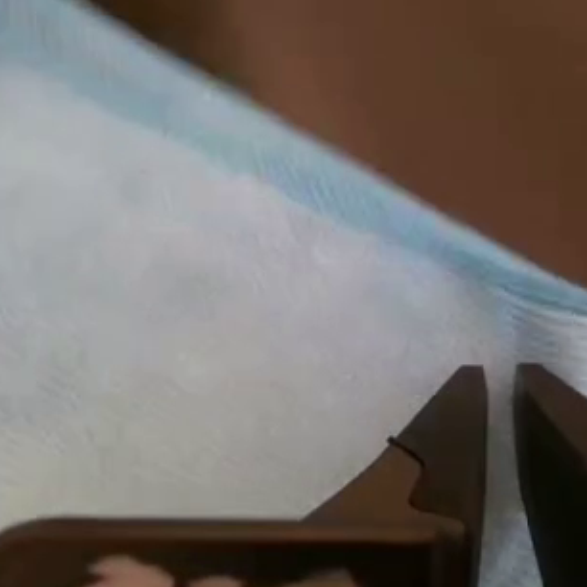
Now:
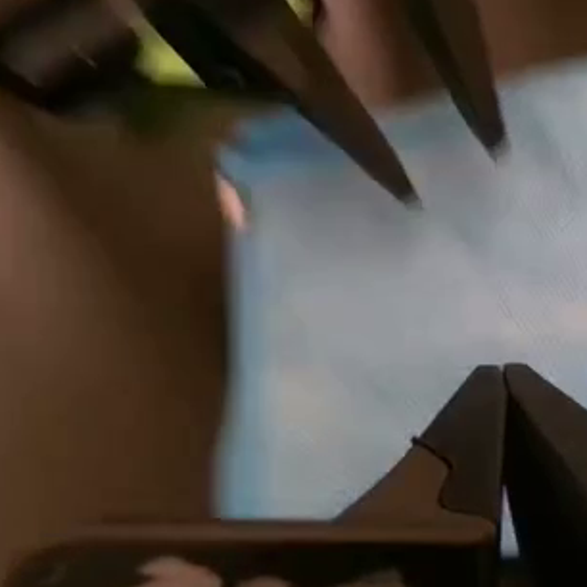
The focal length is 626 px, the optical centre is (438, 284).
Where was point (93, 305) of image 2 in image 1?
out of view
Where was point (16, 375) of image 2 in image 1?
out of view
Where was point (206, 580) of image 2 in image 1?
on the gripper
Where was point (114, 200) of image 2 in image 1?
out of view
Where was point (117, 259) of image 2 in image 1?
out of view
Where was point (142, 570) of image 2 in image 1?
on the gripper
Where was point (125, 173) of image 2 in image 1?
out of view
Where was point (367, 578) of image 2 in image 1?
on the gripper
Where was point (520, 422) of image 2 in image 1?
on the gripper
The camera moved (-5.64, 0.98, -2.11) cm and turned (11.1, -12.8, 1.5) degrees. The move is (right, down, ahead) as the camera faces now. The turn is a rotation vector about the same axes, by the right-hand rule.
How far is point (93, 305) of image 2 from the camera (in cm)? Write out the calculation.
Match in image 1: out of view, so can't triangulate
Depth by eye ≈ 19.6 cm
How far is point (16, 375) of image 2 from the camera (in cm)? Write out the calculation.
Match in image 1: out of view, so can't triangulate
Depth by eye ≈ 18.5 cm
